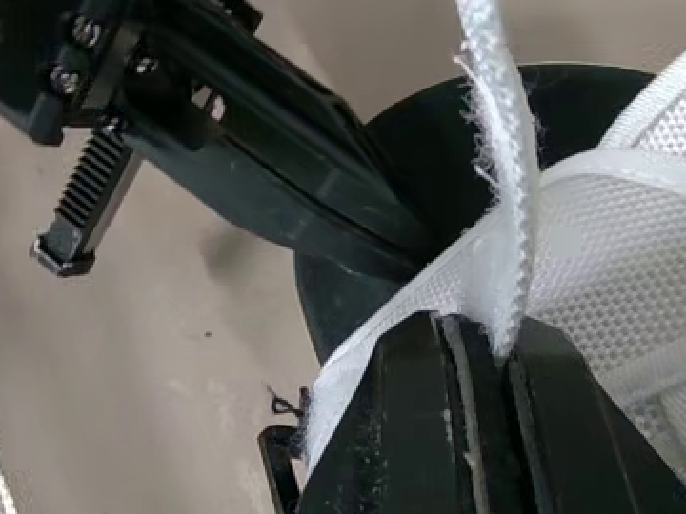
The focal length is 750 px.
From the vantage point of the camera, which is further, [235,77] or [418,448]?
[235,77]

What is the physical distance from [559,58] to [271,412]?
11.4 cm

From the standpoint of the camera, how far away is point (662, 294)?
0.108 m

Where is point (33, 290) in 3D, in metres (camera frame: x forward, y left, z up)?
(0.255, 0.101, -0.011)

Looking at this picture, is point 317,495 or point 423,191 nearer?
point 317,495

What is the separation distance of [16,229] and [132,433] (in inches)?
3.70

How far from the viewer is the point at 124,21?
0.141m

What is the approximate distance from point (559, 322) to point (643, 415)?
0.020 m

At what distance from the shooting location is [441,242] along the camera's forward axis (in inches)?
5.75

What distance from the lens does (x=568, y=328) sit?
11.2cm

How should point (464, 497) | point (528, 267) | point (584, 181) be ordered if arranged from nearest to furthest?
point (464, 497)
point (528, 267)
point (584, 181)

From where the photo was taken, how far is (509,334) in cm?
8.6

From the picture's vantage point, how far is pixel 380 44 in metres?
0.204

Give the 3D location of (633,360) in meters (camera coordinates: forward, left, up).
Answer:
(0.104, -0.042, -0.015)

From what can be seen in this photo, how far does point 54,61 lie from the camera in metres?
0.139

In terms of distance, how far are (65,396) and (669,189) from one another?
188 mm

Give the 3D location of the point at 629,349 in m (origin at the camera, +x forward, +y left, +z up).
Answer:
(0.106, -0.042, -0.013)

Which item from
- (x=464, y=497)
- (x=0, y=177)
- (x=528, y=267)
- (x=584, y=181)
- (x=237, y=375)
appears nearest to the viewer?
(x=464, y=497)

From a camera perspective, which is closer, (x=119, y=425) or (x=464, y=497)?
(x=464, y=497)

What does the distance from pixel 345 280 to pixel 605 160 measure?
0.197ft

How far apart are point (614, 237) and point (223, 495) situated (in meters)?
0.127

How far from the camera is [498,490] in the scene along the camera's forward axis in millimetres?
62

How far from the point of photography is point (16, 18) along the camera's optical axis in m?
0.138
